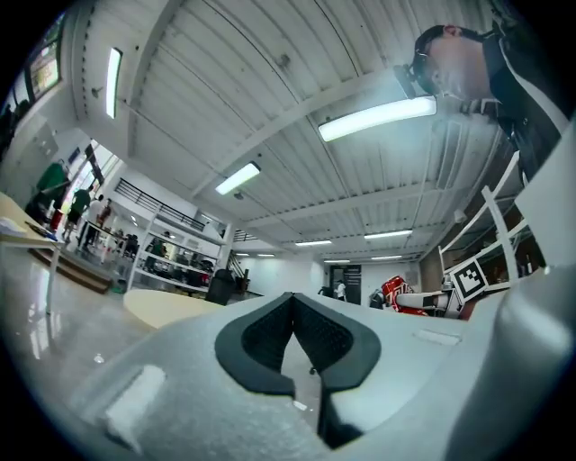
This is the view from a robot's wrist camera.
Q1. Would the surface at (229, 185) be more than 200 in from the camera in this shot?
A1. Nope.

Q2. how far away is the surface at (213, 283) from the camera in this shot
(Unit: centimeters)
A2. 169.0 cm.

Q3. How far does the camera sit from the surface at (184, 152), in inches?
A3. 76.3 in.

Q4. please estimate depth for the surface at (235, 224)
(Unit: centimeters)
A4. 402.3 cm.

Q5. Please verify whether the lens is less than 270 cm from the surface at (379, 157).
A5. Yep.

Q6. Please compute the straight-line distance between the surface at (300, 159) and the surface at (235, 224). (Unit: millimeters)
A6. 2937 mm.

